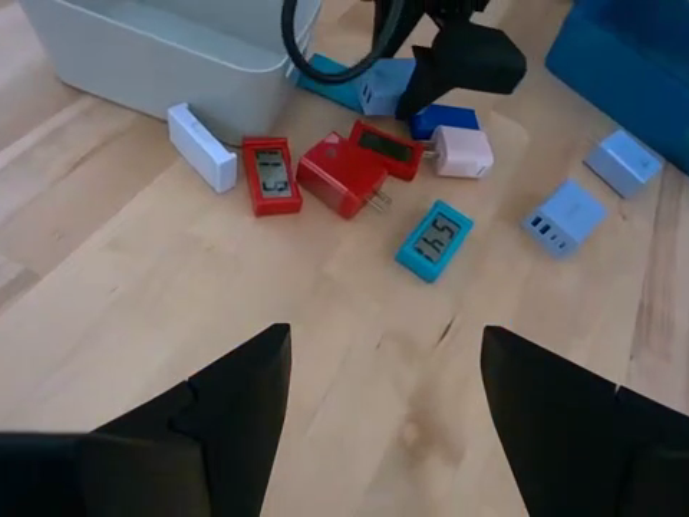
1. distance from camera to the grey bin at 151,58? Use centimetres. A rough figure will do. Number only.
31
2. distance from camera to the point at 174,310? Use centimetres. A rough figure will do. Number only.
30
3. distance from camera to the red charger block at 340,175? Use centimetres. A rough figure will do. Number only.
35
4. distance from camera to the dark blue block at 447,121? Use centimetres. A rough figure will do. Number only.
42
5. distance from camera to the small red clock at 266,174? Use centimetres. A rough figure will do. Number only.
35
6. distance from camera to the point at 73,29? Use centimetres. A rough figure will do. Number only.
31
